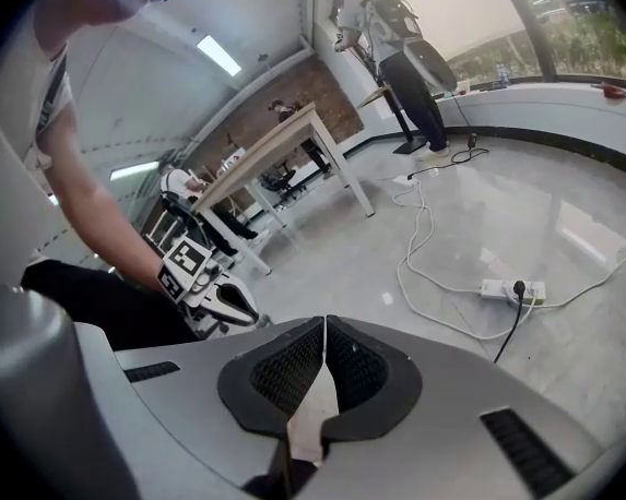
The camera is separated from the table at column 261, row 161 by 86.6cm.
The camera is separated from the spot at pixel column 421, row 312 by 43.6cm.
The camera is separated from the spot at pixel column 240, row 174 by 84.2cm.
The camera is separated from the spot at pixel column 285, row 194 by 329.9cm.
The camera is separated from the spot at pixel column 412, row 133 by 179.1cm.
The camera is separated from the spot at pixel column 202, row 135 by 293.6cm.
